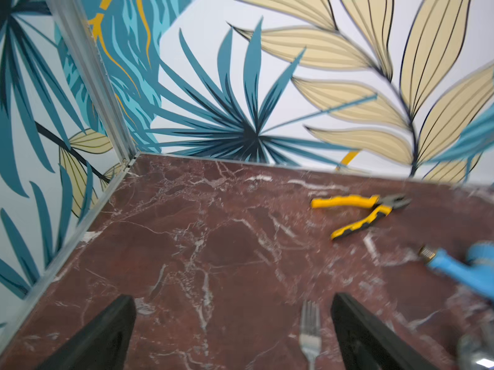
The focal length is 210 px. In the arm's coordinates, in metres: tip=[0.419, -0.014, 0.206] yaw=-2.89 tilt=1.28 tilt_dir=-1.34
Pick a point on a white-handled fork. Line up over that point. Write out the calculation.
White-handled fork: pixel (310, 341)
Where the gripper would land: (224, 369)
Offset right in the picture ≈ 0.101 m
Offset up in the picture ≈ 0.024 m
Picture right, in the arm's axes = (cos(yaw), sin(yaw)) = (cos(-2.89), sin(-2.89)) = (-0.969, -0.249)
Picture up, in the arm's axes = (-sin(yaw), cos(yaw)) = (0.249, -0.969)
Move = offset right × picture right + offset up × picture up = 0.101 × (-0.969, -0.249) + 0.024 × (0.249, -0.969) = (-0.092, -0.048) m
New position = tip + move = (0.419, -0.014) + (-0.092, -0.048) = (0.327, -0.062) m
Distance to move = √((-0.092)² + (-0.048)²) = 0.104 m
Already lined up (within 0.02 m)? 0.104 ≥ 0.02, so no
